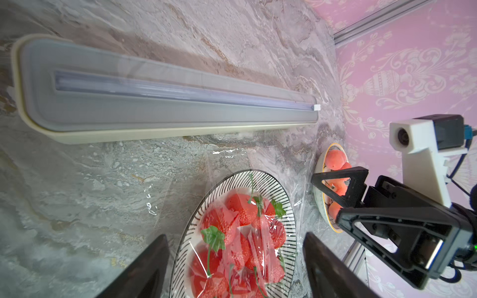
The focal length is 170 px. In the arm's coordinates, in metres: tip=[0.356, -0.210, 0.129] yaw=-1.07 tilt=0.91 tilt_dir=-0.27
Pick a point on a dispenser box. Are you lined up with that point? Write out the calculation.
Dispenser box: pixel (165, 108)
Where the gripper would land if it went straight down: (164, 207)
Gap right in the picture ≈ -0.025 m
Gap up in the picture ≈ 0.082 m
Picture right, in the arm's axes = (cos(yaw), sin(yaw)) = (cos(-1.07), sin(-1.07)) = (0.480, -0.877)
Picture up, in the arm's axes = (-sin(yaw), cos(yaw)) = (0.877, 0.480)
Move = gap right × picture right + gap up × picture up = -0.025 × (0.480, -0.877) + 0.082 × (0.877, 0.480) = (0.060, 0.061) m
Goal = tip + move = (0.356, -0.210) + (0.060, 0.061) = (0.416, -0.149) m
Distance to move = √(0.060² + 0.061²) = 0.086 m
Lined up (within 0.02 m)? 0.086 ≥ 0.02, so no
